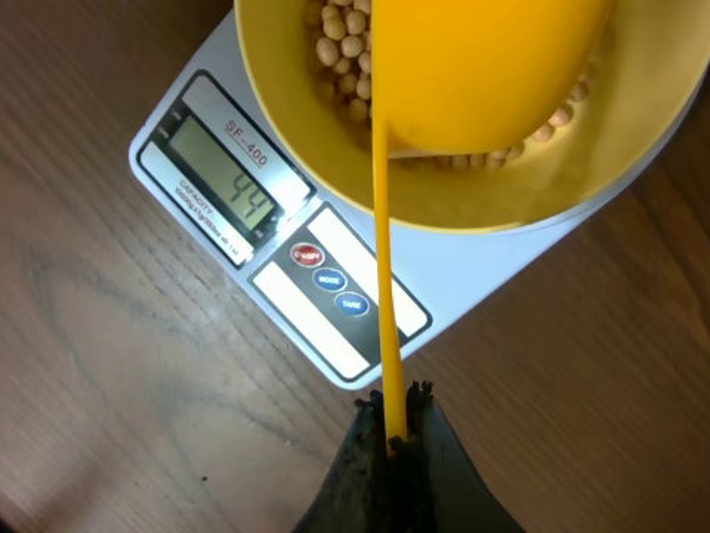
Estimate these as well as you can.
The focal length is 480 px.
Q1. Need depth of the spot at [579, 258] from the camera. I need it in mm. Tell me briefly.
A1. About 204 millimeters.

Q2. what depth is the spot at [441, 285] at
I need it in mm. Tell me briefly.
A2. I'd say 197 millimeters.

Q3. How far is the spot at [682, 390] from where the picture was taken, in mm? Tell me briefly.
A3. 210 millimeters or so.

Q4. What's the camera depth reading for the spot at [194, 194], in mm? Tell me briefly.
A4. Roughly 214 millimeters from the viewpoint.

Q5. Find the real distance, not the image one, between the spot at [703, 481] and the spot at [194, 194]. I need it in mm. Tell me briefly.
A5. My estimate is 273 millimeters.

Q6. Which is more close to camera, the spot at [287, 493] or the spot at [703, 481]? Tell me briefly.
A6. The spot at [703, 481] sits closer.

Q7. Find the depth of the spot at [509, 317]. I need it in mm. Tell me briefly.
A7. Approximately 218 millimeters.

